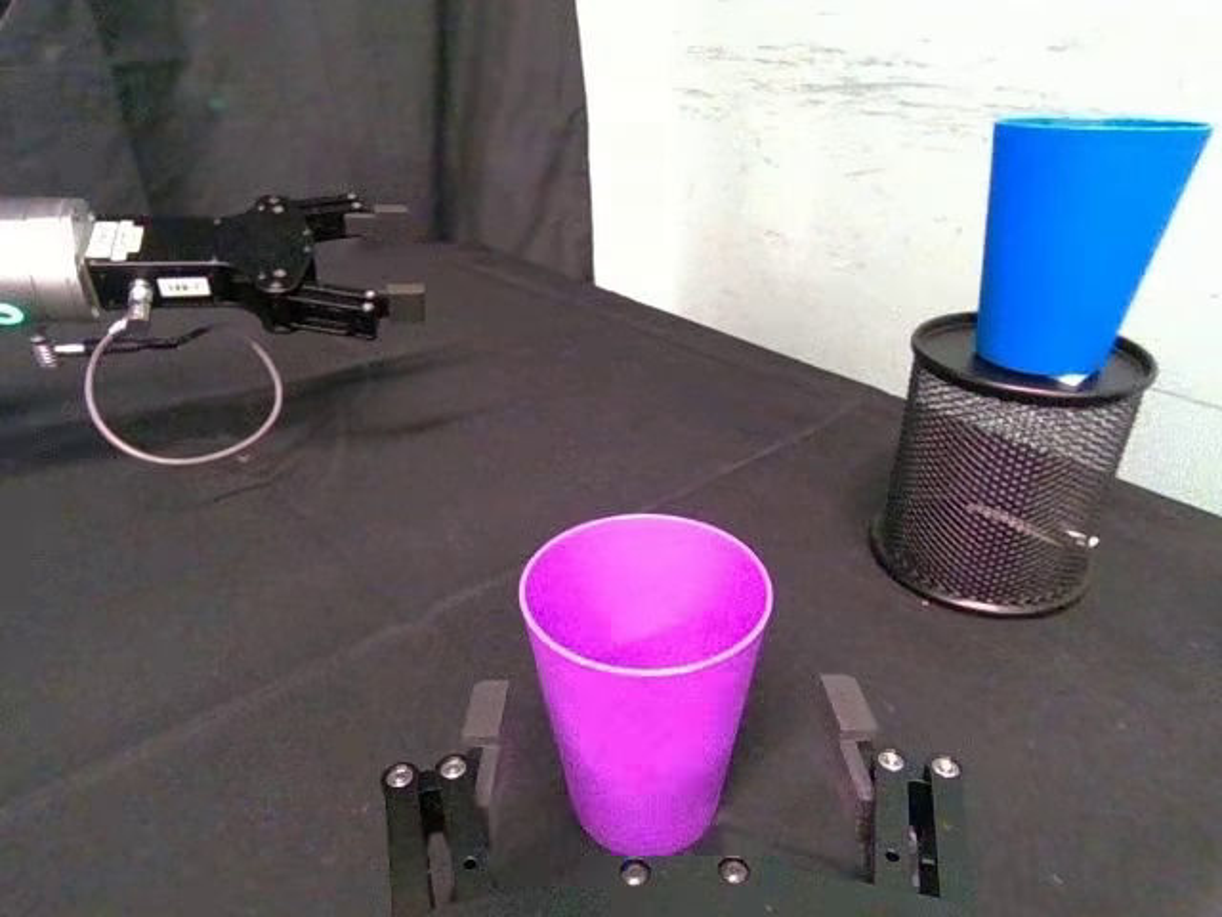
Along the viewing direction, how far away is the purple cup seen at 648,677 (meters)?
0.16
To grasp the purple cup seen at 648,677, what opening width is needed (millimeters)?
54
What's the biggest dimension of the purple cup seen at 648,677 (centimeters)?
9
